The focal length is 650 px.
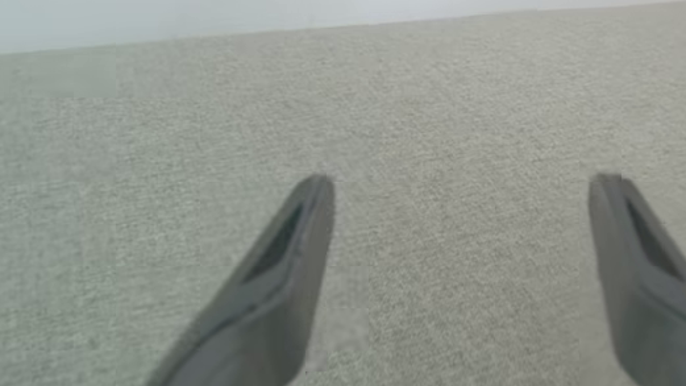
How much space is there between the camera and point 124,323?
0.593 ft

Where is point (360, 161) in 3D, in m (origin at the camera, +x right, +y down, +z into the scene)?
(0.007, -0.012, 0.244)

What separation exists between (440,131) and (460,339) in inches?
4.37

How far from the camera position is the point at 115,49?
33.2 centimetres

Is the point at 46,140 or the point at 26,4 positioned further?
the point at 26,4

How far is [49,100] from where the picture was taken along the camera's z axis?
28.0cm

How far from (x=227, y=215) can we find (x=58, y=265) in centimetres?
5.0

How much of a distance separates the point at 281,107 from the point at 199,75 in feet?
0.17

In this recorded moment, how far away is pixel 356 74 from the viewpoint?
1.025ft

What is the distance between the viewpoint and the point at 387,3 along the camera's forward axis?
553 mm

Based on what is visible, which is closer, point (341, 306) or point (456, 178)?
point (341, 306)

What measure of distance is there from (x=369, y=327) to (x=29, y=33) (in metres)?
0.40

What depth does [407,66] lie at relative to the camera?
12.72 inches

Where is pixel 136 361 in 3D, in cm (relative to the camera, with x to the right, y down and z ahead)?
(-5.1, 4.3, 17.1)

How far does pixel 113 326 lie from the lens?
7.09 inches

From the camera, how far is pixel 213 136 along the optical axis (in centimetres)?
25.6

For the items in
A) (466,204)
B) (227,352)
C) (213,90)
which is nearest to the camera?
(227,352)

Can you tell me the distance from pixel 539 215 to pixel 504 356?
0.218 feet

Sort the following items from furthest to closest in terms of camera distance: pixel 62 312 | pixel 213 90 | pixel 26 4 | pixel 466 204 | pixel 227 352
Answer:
pixel 26 4, pixel 213 90, pixel 466 204, pixel 62 312, pixel 227 352

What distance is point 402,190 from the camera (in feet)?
0.75

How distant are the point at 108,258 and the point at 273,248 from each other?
12.3 cm

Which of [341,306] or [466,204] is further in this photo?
[466,204]

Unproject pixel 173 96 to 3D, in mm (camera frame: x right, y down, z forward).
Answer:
(-71, -41, 285)
